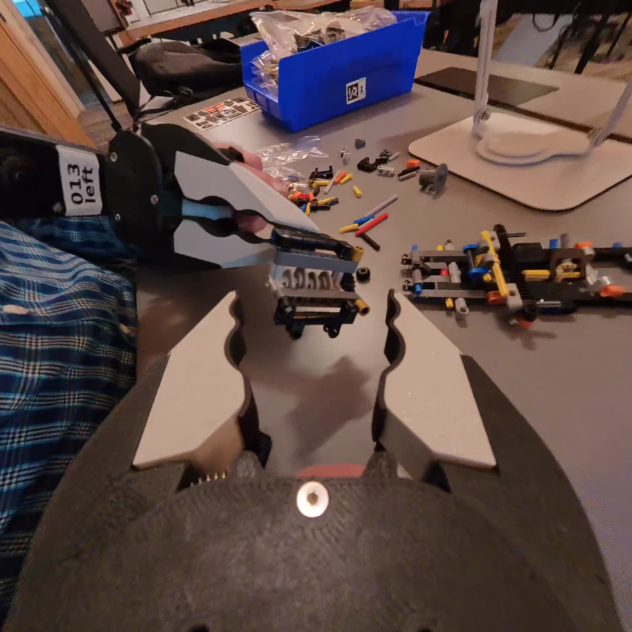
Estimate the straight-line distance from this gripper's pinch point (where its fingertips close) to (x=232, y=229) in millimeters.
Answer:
110

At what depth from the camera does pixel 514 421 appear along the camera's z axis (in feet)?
0.22

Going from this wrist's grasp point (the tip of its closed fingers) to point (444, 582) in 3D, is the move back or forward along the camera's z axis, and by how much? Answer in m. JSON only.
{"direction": "back", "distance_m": 0.112}

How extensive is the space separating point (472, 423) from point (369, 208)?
0.29 meters

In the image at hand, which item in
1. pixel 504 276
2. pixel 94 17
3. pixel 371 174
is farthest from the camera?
pixel 94 17

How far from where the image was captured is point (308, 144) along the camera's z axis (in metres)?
0.44

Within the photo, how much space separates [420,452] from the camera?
6.4cm

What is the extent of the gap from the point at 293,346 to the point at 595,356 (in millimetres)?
208

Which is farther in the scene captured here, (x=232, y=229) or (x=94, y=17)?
(x=94, y=17)

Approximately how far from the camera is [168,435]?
6.4cm

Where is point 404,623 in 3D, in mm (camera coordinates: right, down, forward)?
(12, 43, 37)

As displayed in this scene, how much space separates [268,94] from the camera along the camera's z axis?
0.48 meters

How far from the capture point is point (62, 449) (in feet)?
0.54

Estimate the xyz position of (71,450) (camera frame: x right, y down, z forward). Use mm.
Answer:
(-157, 86, 170)

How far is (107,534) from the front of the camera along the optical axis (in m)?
0.05

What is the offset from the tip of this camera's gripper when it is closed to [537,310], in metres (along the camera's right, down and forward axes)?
(0.148, 0.011, 0.026)

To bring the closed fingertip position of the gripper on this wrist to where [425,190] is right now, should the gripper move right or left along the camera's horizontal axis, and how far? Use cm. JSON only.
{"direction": "right", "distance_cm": 13.1}

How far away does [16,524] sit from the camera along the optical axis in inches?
5.78

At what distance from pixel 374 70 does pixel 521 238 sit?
0.43 m

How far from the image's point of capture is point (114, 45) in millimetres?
1907

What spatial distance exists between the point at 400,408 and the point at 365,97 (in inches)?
24.12

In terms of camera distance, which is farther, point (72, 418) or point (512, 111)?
point (512, 111)

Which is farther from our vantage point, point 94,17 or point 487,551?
point 94,17

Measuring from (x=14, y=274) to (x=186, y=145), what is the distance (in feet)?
0.50

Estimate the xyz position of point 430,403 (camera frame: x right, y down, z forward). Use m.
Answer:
(0.031, 0.024, 0.073)

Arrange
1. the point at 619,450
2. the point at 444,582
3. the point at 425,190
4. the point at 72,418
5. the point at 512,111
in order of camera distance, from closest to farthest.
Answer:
the point at 444,582 → the point at 619,450 → the point at 72,418 → the point at 425,190 → the point at 512,111

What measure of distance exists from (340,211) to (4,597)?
38.2cm
